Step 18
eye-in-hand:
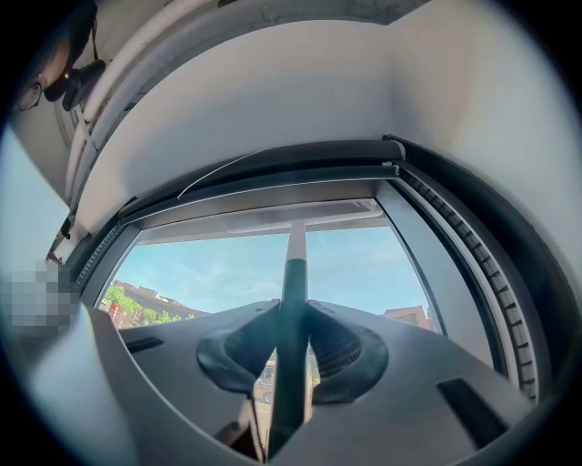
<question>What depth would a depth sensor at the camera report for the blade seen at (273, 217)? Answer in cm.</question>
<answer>32.8 cm</answer>
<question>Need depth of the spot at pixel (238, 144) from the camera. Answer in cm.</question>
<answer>27.0 cm</answer>
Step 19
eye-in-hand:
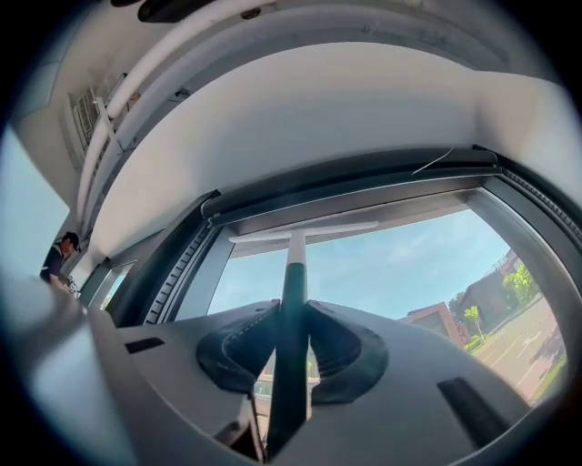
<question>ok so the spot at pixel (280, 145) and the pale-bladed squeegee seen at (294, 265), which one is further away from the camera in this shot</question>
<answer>the spot at pixel (280, 145)</answer>
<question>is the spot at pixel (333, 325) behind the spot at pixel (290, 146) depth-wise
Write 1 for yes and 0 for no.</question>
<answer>0</answer>
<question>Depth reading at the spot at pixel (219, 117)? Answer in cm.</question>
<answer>23.2 cm</answer>
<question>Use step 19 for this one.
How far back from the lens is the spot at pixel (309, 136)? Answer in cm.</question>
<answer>26.6 cm</answer>
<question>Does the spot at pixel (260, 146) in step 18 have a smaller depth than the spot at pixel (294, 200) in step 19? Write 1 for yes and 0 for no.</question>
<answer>0</answer>
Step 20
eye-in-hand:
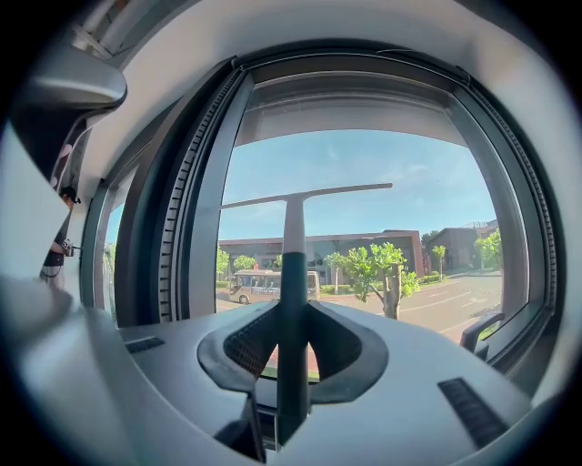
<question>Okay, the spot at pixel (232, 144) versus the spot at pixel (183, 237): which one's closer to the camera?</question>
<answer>the spot at pixel (183, 237)</answer>
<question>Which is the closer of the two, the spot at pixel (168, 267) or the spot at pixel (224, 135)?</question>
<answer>the spot at pixel (168, 267)</answer>
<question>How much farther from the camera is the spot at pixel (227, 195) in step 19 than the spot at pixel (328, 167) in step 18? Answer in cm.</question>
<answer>7.3 cm</answer>
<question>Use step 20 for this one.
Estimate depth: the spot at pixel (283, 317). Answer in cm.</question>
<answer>9.2 cm</answer>
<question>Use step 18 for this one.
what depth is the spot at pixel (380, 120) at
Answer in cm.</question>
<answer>21.0 cm</answer>
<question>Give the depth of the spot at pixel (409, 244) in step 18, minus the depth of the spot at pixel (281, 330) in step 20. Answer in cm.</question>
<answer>6.7 cm</answer>
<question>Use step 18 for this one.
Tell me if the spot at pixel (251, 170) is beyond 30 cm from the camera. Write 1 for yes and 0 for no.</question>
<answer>0</answer>
